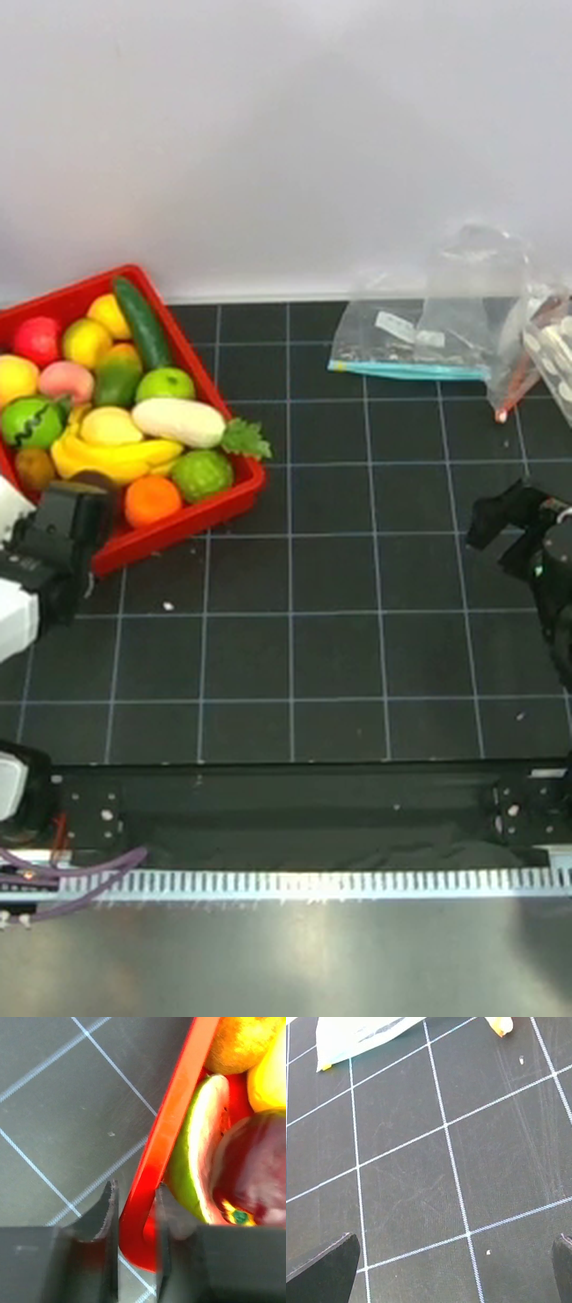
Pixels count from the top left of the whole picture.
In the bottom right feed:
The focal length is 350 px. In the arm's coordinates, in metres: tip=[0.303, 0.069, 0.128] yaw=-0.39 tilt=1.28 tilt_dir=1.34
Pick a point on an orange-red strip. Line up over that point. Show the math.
Orange-red strip: at (504, 1017)
Going straight down, the gripper lands at: (530, 1281)
Gap right in the picture ≈ -0.003 m
Gap up in the picture ≈ 0.232 m
Picture right, in the arm's axes = (cos(yaw), sin(yaw)) = (cos(-0.39), sin(-0.39)) = (0.925, -0.380)
Picture up, in the arm's axes = (-sin(yaw), cos(yaw)) = (0.380, 0.925)
Move = gap right × picture right + gap up × picture up = -0.003 × (0.925, -0.380) + 0.232 × (0.380, 0.925) = (0.085, 0.216) m
New position = tip + move = (0.303, 0.069) + (0.085, 0.216) = (0.388, 0.285) m
Distance to move = √(0.085² + 0.216²) = 0.232 m
Lined up before the move (within 0.02 m)? 0.232 ≥ 0.02, so no
